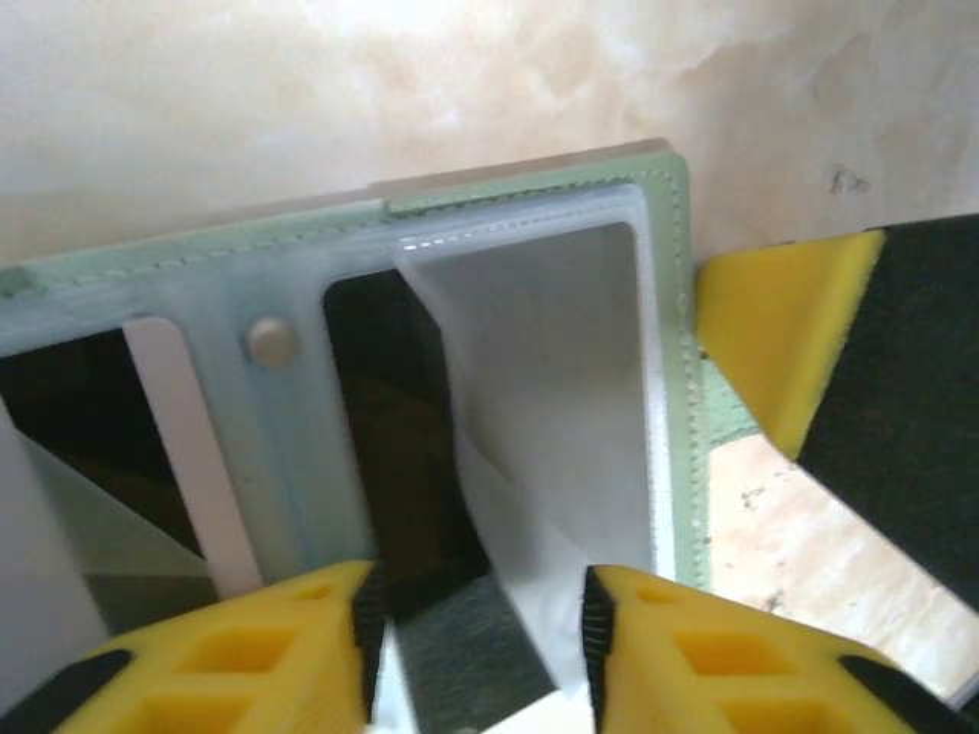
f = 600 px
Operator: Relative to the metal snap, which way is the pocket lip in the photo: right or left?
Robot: right
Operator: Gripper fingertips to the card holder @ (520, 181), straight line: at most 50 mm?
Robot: no
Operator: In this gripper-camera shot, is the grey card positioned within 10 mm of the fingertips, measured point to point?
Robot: no
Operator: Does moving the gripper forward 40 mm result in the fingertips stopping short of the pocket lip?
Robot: no
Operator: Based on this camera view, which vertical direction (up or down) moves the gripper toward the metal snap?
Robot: up
